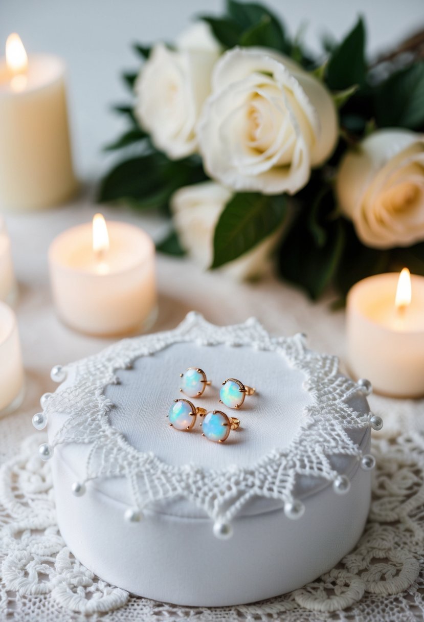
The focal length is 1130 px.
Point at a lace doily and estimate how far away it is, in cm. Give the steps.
Pixel: (198, 479)
Edge pixels: (38, 419), (379, 426)
Size in pixels = sqrt((379 - 38)^2 + (426 - 419)^2) = 341 px
Actual size ≈ 9.4 cm
Depth = focal length * actual size / size in pixels = 1130 * 9.4 / 341 = 31.1 cm
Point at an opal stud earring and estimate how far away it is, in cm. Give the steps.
Pixel: (184, 414)
Edge pixels: (167, 417), (205, 411)
Size in pixels = sqrt((205 - 167)^2 + (417 - 411)^2) = 38 px
Actual size ≈ 1.1 cm
Depth = focal length * actual size / size in pixels = 1130 * 1.1 / 38 = 32.7 cm
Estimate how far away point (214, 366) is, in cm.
34.2
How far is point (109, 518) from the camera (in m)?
0.301
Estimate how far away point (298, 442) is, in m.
0.310
